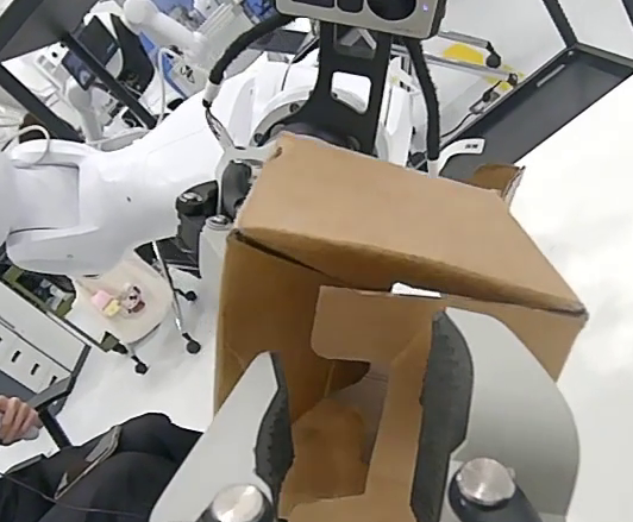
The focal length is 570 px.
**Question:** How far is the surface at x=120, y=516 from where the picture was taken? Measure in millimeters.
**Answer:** 910

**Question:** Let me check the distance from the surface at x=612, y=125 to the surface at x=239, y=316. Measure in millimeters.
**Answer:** 496

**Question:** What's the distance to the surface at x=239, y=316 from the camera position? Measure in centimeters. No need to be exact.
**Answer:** 15

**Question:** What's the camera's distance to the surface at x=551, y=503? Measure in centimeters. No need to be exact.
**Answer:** 8

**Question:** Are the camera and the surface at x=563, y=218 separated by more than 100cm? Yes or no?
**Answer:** No.

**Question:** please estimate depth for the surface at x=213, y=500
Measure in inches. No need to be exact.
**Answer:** 3

